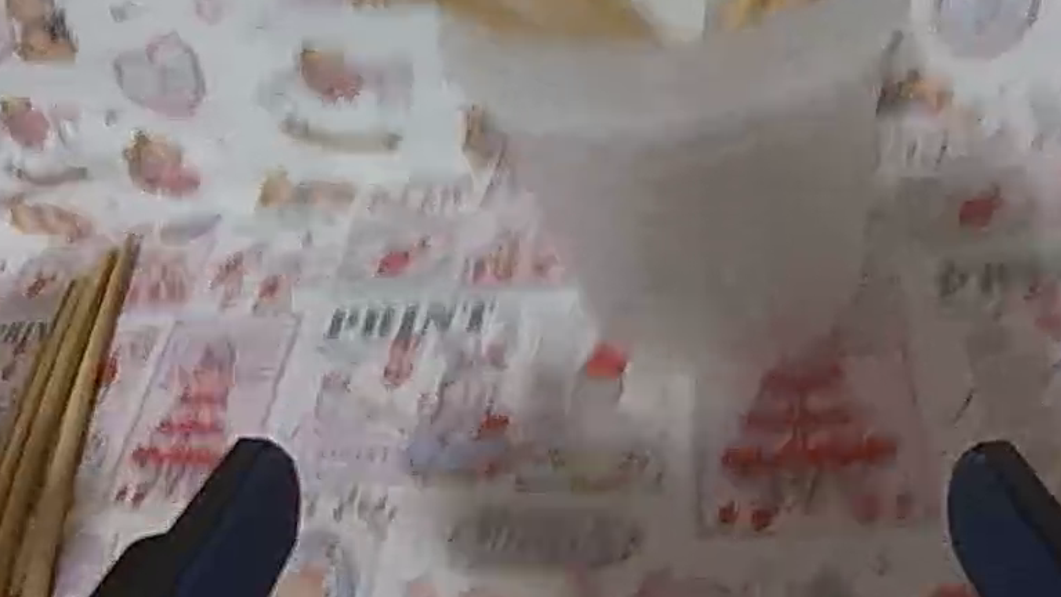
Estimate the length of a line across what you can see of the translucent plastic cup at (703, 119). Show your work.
True size ≈ 7.6 cm
Edge pixels: (486, 111), (876, 127)
Apparent size = √((876 - 486)² + (127 - 111)²) = 390 px
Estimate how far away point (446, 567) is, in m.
0.179
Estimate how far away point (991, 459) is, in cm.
9.8
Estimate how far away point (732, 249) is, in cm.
16.8
